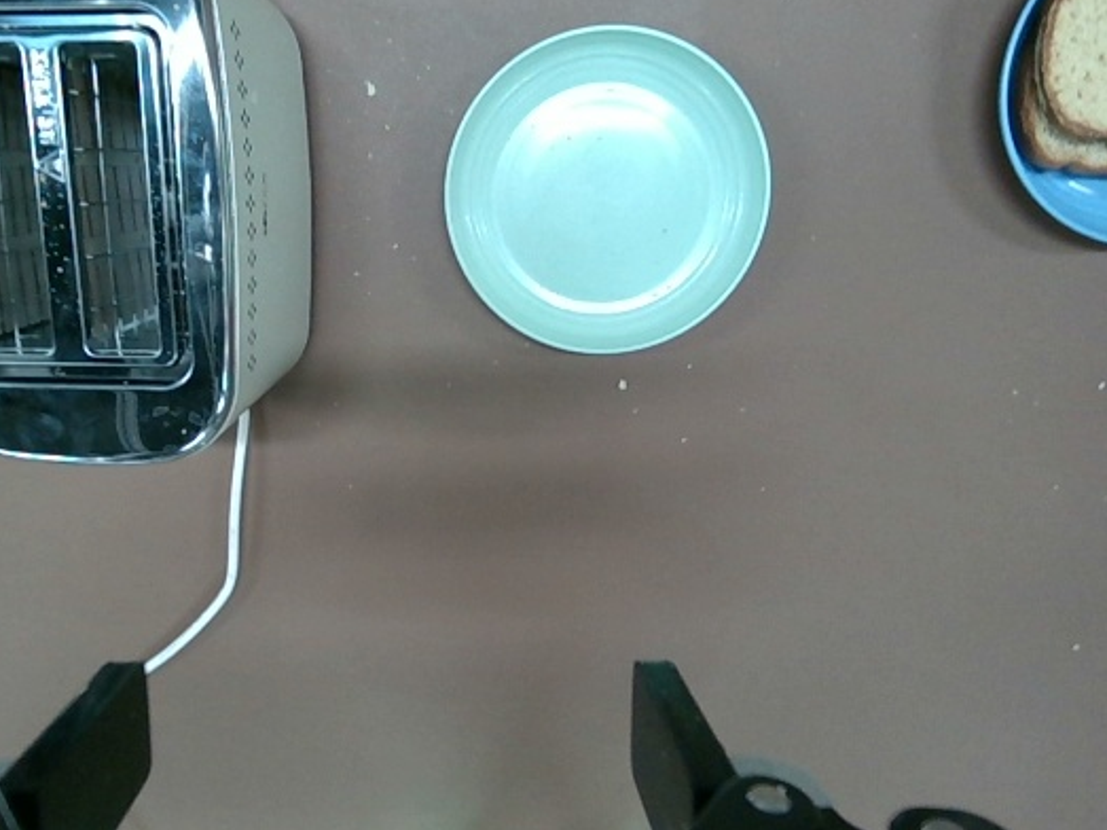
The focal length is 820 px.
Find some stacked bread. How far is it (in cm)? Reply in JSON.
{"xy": [1078, 66], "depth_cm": 46.3}
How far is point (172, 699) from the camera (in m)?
0.63
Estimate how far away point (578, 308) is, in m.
0.54
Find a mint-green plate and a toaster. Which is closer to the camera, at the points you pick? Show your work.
Mint-green plate: pixel (608, 187), depth ≈ 52.0 cm
Toaster: pixel (79, 212), depth ≈ 37.3 cm
Depths: 37.3 < 52.0
Closer to the camera: toaster
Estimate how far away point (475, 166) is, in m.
0.51
